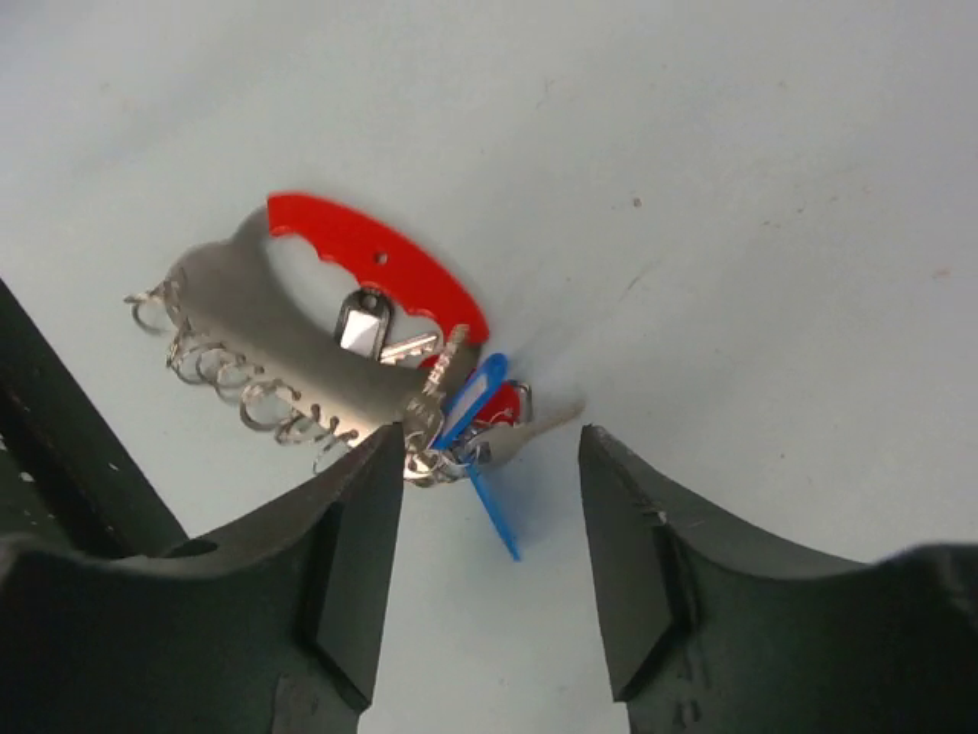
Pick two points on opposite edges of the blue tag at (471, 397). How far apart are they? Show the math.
Actual size ~ 4.9 cm
Endpoints: (432, 445), (505, 358)
Size in the image = sqrt((505 - 432)**2 + (445 - 358)**2) = 114 px
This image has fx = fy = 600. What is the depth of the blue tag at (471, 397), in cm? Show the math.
Depth = focal length * actual size / size in the image = 600 * 4.9 / 114 = 25.8 cm
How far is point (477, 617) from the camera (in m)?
0.255
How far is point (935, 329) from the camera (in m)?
0.258
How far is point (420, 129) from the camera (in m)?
0.283
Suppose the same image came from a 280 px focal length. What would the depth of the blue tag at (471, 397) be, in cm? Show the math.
Depth = focal length * actual size / size in the image = 280 * 4.9 / 114 = 12.0 cm
